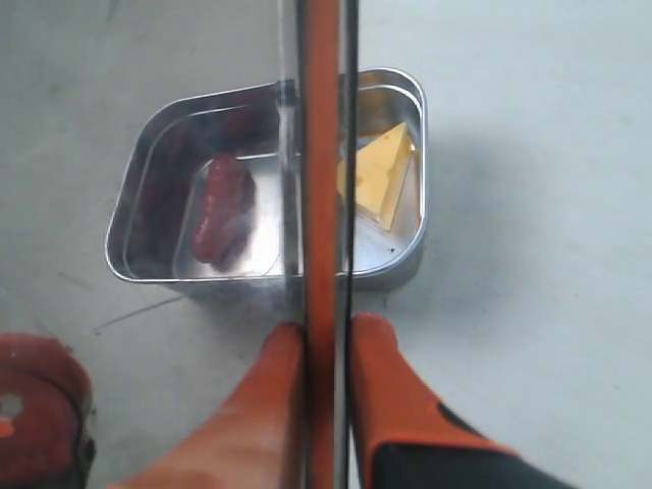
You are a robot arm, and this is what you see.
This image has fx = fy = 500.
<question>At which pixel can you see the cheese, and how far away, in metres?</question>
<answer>(377,179), 0.330 metres</answer>
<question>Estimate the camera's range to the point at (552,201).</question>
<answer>0.321 metres.</answer>
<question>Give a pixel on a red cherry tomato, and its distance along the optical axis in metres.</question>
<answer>No red cherry tomato in view, so I can't say.</answer>
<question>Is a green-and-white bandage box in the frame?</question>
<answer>No.</answer>
